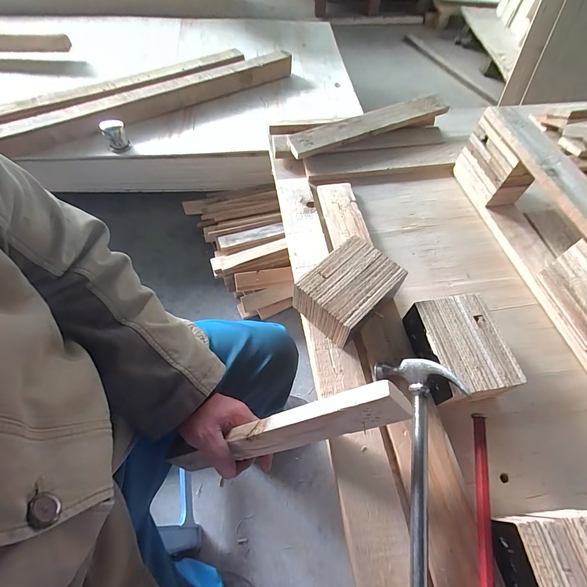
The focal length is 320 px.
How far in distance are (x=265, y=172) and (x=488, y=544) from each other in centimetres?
134.2

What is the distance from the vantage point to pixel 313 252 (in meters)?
0.493

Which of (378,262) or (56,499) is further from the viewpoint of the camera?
(378,262)

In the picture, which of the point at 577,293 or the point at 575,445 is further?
the point at 577,293

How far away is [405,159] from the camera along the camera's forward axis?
655mm

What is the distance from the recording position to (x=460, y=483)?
34.1 cm

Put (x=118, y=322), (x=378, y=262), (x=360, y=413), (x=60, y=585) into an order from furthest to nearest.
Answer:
(x=378, y=262) → (x=118, y=322) → (x=360, y=413) → (x=60, y=585)

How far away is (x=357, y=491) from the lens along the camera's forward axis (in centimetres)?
33.0

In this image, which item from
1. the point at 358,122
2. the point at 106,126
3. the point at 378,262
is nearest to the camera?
the point at 378,262

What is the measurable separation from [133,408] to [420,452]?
317 mm

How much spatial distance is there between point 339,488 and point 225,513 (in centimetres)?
68.3

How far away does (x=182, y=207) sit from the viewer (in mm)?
1378

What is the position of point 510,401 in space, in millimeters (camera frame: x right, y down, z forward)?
(273, 136, 399)

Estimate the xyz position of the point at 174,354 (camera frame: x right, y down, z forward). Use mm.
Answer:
(-146, 75, 388)

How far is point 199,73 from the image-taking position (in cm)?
145.1

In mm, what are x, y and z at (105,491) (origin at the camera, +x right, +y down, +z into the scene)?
(-149, 157, 251)

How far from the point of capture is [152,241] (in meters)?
1.266

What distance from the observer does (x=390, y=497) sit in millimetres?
330

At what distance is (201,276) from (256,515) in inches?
32.54

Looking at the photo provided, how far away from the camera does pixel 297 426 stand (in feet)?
1.097

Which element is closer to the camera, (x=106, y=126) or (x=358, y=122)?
(x=358, y=122)

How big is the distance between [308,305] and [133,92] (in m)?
1.375

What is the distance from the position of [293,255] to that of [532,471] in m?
0.401
